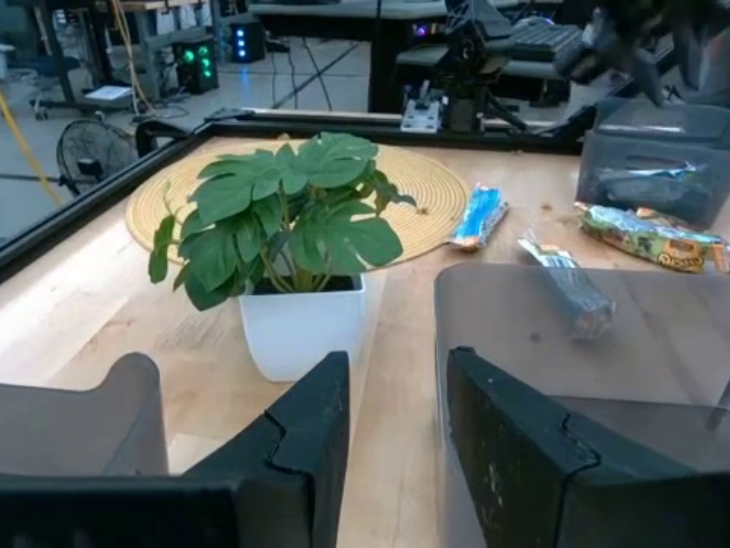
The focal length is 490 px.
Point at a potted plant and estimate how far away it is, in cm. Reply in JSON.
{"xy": [282, 236], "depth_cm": 22.2}
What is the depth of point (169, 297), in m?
0.373
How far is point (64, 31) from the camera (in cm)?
374.3
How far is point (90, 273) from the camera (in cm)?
40.3
